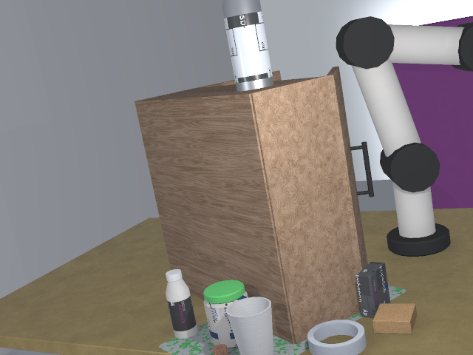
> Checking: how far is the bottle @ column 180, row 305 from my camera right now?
1.181 m.
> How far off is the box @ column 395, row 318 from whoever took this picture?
1.068 m.
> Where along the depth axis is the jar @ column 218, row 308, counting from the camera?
1.098 m.
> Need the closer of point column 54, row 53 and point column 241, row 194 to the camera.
Point column 241, row 194.
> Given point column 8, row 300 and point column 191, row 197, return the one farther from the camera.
Point column 8, row 300.
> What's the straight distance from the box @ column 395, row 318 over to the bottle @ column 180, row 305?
0.396 m.
